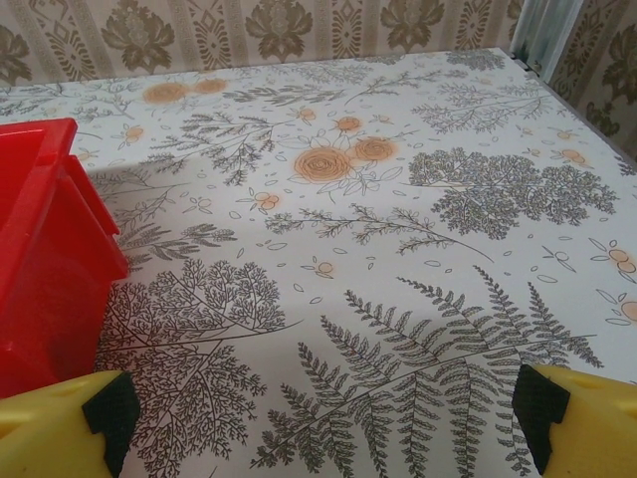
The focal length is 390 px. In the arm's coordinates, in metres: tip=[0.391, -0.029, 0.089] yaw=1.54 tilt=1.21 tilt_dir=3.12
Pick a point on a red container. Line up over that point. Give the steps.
Red container: at (63, 259)
Where the gripper would land: (330, 470)
Error right in the image ≈ -0.107 m
Error up in the image ≈ 0.066 m
Image right, in the arm's axes = (cos(yaw), sin(yaw)) = (cos(1.54), sin(1.54)) = (0.031, 1.000)
Image up, in the arm's axes = (-sin(yaw), cos(yaw)) = (-1.000, 0.031)
Move = error right * image right + error up * image up = -0.107 * (0.031, 1.000) + 0.066 * (-1.000, 0.031) = (-0.069, -0.105) m
Goal = tip + move = (0.391, -0.029) + (-0.069, -0.105) = (0.322, -0.134) m
Distance to move = sqrt((-0.069)^2 + (-0.105)^2) = 0.126 m
Lined up already (within 0.02 m)? 0.126 >= 0.02, so no
